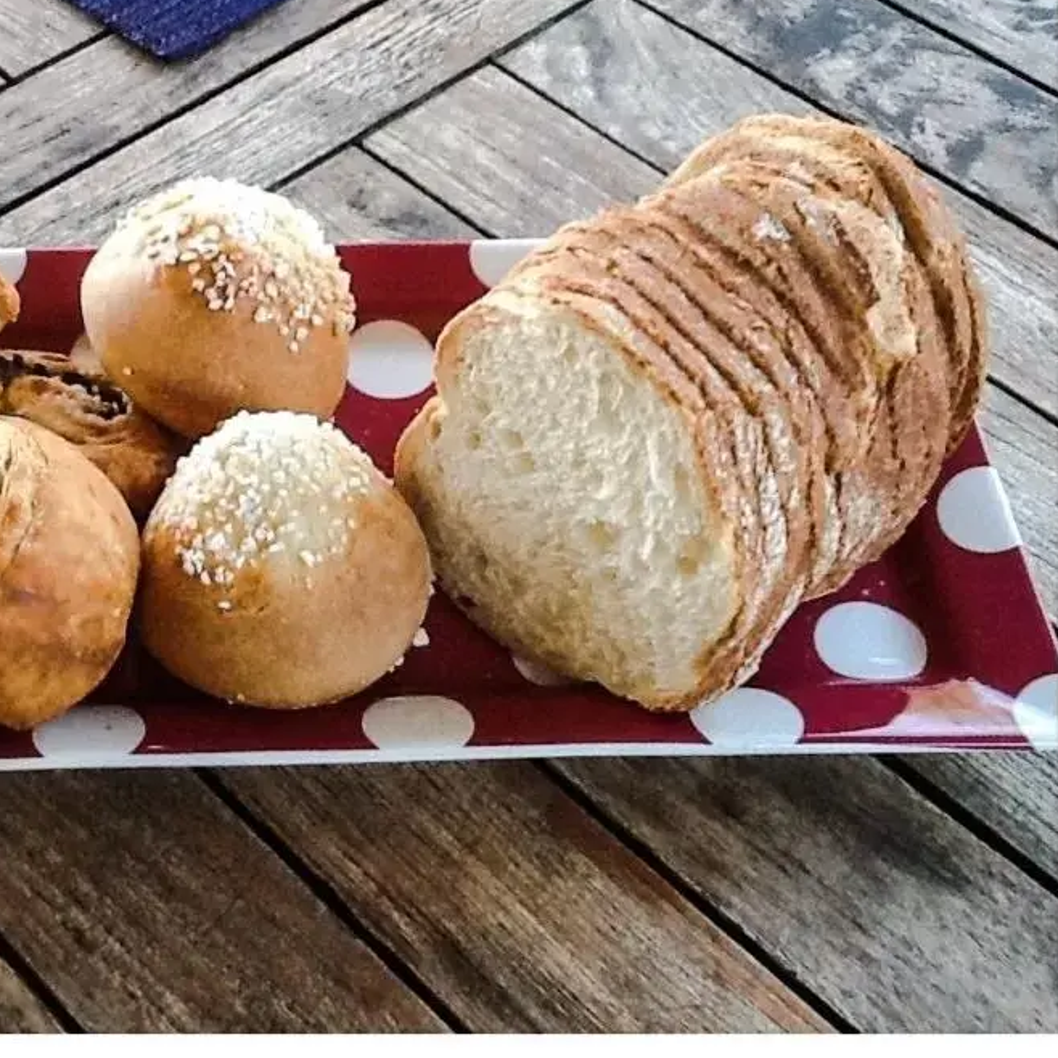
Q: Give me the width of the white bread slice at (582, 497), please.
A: about 9.0 cm
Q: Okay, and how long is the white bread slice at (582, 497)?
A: about 12.8 cm
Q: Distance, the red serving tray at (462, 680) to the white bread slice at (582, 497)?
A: about 6.5 cm
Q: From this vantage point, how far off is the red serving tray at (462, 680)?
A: about 68.0 cm
